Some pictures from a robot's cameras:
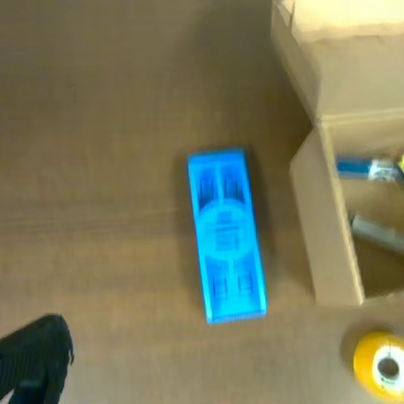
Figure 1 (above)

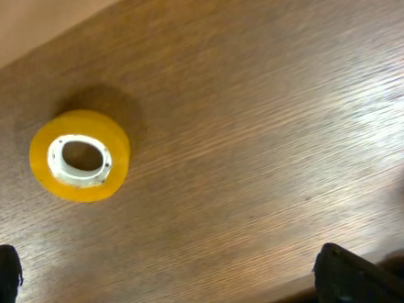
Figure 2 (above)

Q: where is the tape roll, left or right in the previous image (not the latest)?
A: right
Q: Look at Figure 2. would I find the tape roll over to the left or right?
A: left
